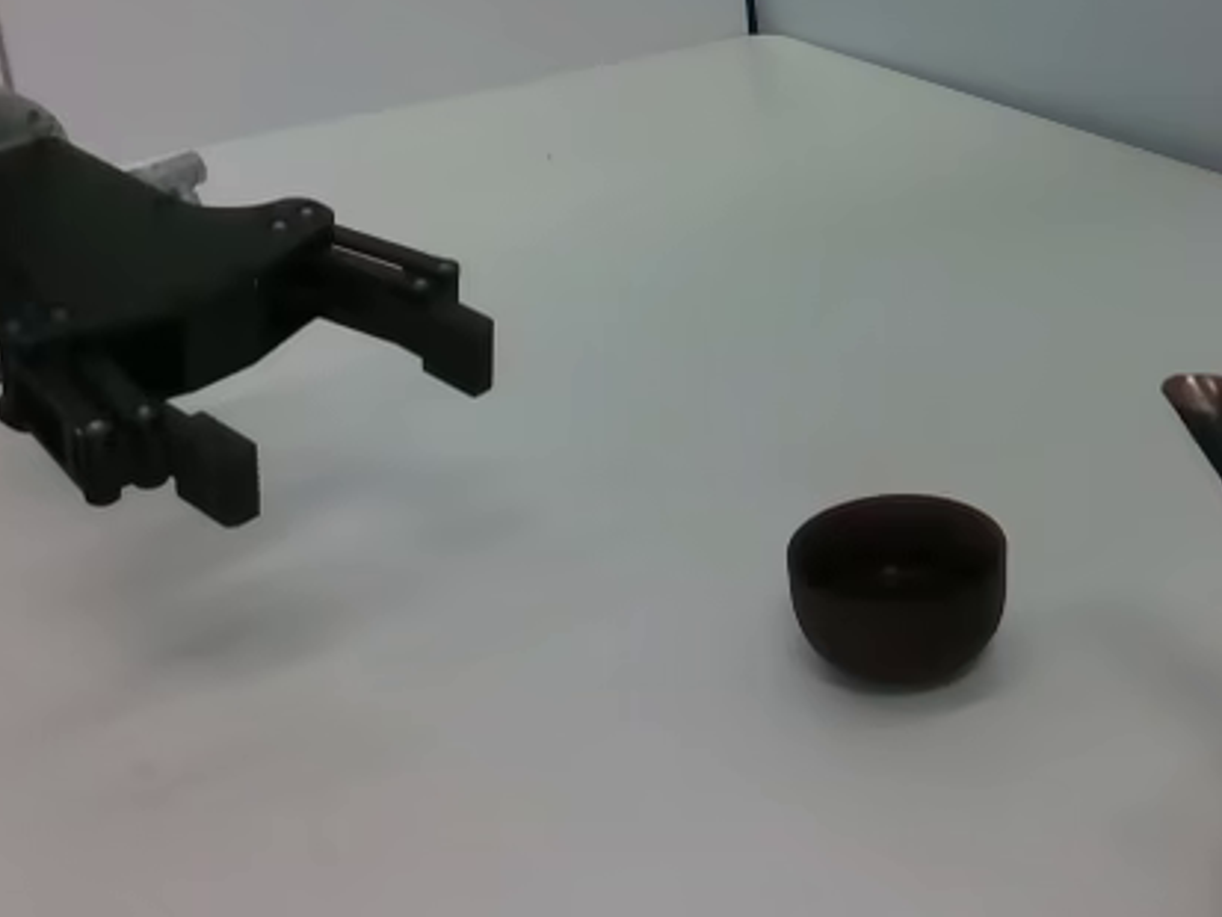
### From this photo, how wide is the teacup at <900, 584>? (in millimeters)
Somewhere near 49 millimeters.

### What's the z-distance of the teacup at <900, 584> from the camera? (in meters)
The camera is 0.434 meters from the teacup at <900, 584>.

